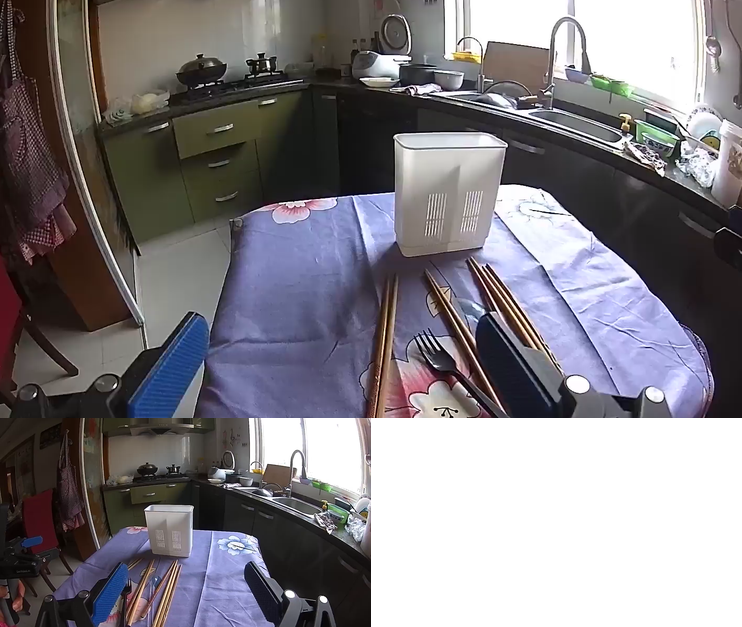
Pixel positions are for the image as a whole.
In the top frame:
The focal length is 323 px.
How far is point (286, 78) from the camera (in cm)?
203.4
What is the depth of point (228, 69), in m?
2.010
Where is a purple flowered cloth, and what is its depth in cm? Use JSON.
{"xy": [290, 302], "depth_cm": 37.6}
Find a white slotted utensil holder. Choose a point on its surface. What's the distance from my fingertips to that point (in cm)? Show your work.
Where the fingertips would meet: at (340, 311), depth ≈ 13.1 cm
White slotted utensil holder: at (448, 196), depth ≈ 39.4 cm
Ahead = object depth - fingertip depth = 39.4 - 13.1 = 26.3 cm
Right of the fingertips ≈ 13.8 cm
Down from the fingertips ≈ -7.4 cm
Distance = sqrt(ahead^2 + right^2 + down^2) = sqrt(26.3^2 + 13.8^2 + (-7.4)^2) = 30.6 cm
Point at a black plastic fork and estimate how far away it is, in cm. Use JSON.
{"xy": [450, 367], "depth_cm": 28.1}
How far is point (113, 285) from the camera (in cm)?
110.9
